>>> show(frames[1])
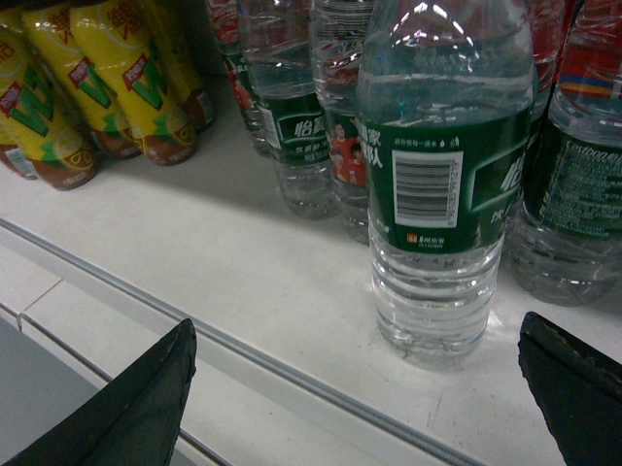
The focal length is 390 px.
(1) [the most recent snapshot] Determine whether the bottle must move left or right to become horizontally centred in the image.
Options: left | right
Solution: left
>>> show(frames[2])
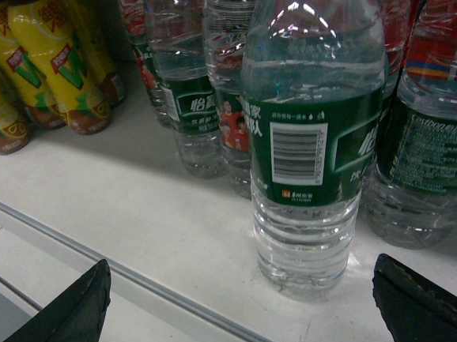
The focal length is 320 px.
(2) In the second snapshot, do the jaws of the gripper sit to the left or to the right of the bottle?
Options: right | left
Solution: left
